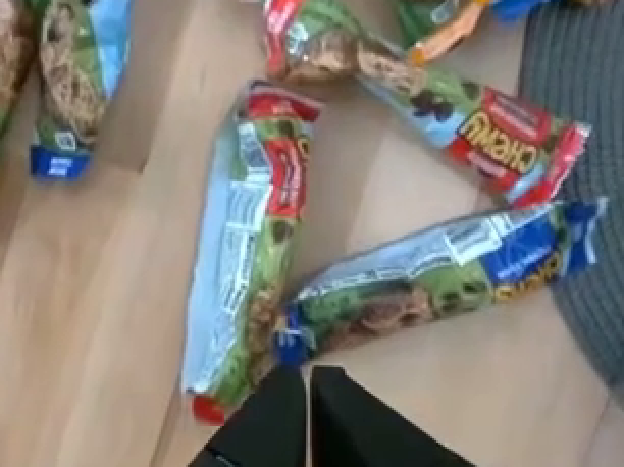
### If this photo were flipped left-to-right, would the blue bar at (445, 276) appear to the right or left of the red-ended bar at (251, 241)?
left

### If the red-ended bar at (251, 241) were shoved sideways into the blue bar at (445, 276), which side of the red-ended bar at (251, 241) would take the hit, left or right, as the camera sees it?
right

